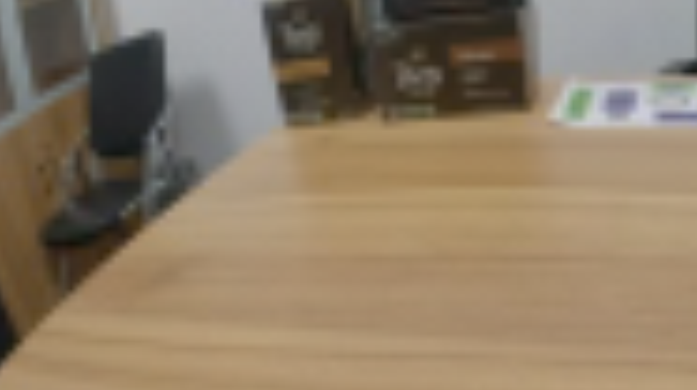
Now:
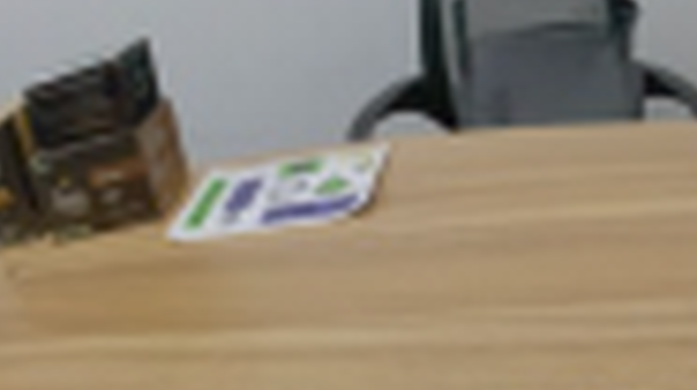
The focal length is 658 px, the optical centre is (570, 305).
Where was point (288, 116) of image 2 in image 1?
hidden
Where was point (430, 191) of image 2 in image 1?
out of view
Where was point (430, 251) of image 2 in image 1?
out of view
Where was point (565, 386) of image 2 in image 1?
out of view
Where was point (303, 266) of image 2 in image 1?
out of view
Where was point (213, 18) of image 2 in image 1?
out of view
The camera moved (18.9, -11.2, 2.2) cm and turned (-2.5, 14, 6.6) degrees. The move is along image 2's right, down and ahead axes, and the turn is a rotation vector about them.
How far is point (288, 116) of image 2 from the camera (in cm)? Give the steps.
Same point in image 1: hidden, so can't triangulate
Estimated depth ~ 171.8 cm
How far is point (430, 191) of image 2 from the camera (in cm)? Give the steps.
Same point in image 1: out of view, so can't triangulate
Estimated depth ~ 55.5 cm
